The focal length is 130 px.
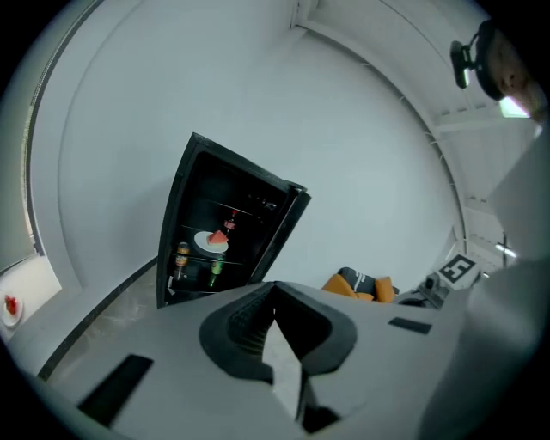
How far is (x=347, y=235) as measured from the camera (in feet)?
3.838

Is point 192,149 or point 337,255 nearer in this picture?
point 192,149

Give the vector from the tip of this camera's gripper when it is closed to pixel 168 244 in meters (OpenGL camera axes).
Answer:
(-0.338, -0.023, -0.222)

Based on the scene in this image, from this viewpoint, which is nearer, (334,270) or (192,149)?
(192,149)

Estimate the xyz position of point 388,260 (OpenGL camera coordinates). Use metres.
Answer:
(1.501, -0.540, -1.339)

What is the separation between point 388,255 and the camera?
1.312 metres

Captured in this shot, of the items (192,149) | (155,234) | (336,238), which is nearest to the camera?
(192,149)

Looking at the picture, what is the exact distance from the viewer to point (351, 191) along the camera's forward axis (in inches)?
40.88

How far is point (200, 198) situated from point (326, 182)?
915mm

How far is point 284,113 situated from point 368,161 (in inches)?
32.55

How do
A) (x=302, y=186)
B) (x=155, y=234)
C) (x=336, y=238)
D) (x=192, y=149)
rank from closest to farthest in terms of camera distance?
(x=192, y=149), (x=302, y=186), (x=155, y=234), (x=336, y=238)

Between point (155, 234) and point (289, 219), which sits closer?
point (289, 219)

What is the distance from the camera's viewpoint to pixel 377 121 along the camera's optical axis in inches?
33.51

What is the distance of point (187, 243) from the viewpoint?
0.589m

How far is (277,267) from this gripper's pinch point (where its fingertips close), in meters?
1.214

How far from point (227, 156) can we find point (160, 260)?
0.398 metres

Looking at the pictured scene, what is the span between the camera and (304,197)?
43.3 centimetres

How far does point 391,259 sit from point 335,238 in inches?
41.21

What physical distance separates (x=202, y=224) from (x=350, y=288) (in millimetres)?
1395

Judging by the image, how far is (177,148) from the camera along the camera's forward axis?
24.91 inches

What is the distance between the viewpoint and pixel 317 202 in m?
1.051

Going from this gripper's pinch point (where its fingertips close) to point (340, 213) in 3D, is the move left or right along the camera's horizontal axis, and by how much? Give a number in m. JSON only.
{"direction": "right", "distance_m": 0.587}

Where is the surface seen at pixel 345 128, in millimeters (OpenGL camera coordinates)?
(596, 767, -873)

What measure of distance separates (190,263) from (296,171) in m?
0.962

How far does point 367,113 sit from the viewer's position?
83.1 cm

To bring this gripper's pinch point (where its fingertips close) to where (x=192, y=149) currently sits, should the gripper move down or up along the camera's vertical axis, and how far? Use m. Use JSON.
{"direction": "up", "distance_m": 0.227}

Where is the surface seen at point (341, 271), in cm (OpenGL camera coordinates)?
(73.2, -56.3, -127.5)
